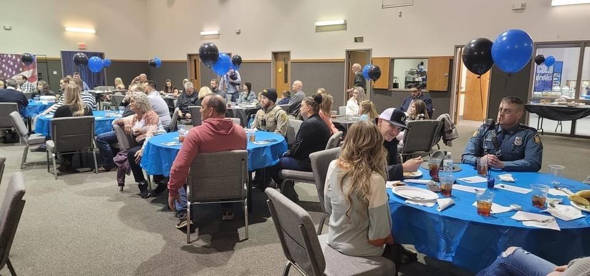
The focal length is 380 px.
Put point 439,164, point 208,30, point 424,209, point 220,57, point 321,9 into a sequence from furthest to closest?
point 208,30 > point 321,9 > point 220,57 > point 439,164 > point 424,209

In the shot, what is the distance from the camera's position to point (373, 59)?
1130cm

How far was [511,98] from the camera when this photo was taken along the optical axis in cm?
318

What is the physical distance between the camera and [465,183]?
105 inches

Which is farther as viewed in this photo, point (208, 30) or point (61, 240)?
point (208, 30)

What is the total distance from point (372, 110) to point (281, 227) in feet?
13.7

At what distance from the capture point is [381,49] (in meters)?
11.1

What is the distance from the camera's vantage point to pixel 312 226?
5.77ft

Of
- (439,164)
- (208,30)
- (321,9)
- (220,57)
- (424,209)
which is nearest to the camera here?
(424,209)

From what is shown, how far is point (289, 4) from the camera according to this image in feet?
42.2

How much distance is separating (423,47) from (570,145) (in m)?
4.20

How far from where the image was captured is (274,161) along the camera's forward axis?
13.4 feet

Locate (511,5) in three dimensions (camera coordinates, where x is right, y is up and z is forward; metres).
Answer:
(5.08, 3.11, 8.88)

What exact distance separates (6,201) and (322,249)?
177cm

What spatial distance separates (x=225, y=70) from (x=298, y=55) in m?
4.22

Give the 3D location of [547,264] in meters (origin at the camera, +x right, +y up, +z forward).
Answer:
(1.20, -0.60, 1.81)

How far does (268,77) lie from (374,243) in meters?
12.3

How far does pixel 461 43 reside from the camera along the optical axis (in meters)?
9.68

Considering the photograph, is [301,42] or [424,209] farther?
[301,42]

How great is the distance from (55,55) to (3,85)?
245 inches

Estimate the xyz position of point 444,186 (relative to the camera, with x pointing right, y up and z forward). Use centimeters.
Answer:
(93, -30, 237)

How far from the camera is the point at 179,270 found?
2.94 m

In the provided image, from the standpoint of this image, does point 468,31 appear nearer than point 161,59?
Yes
